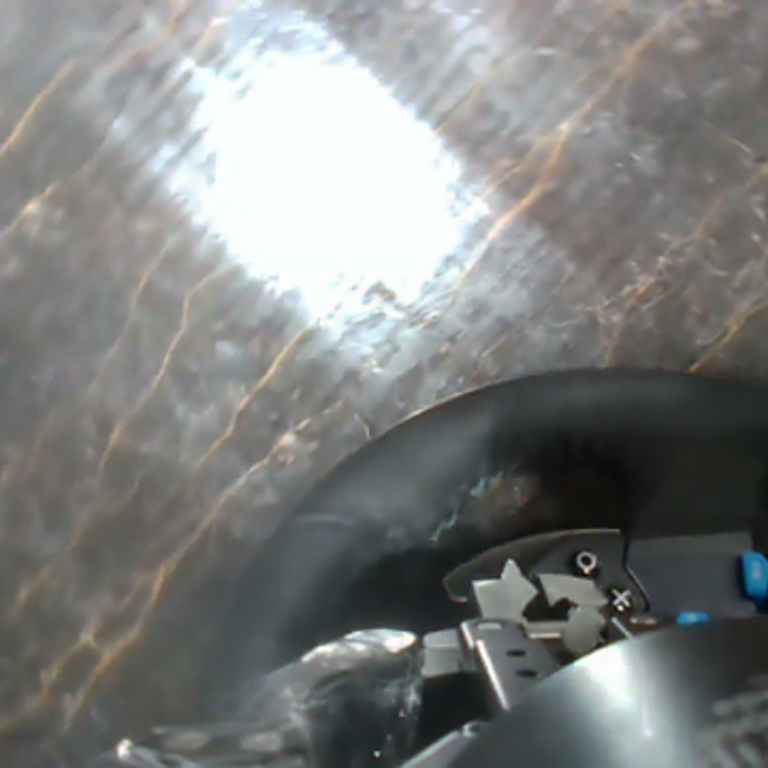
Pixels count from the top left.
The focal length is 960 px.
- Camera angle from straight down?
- 6°
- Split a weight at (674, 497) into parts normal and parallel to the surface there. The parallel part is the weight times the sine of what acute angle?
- 20°
